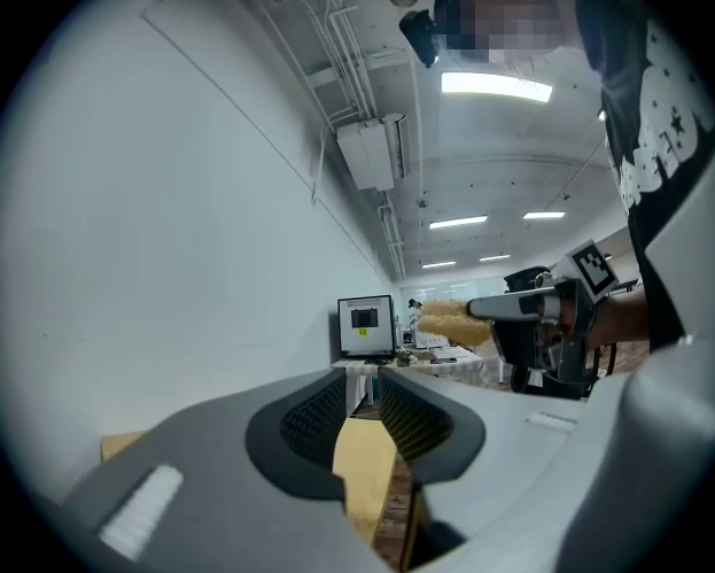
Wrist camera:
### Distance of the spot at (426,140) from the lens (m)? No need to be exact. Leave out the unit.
2.02

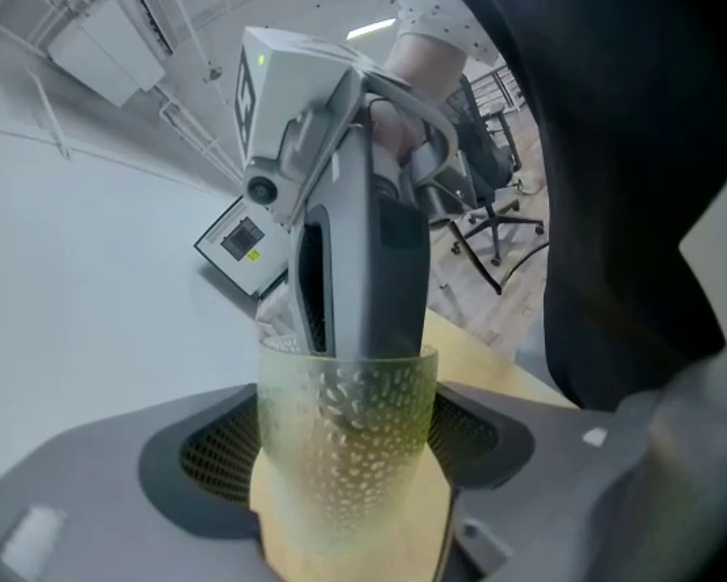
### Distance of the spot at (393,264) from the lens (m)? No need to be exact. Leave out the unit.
0.08

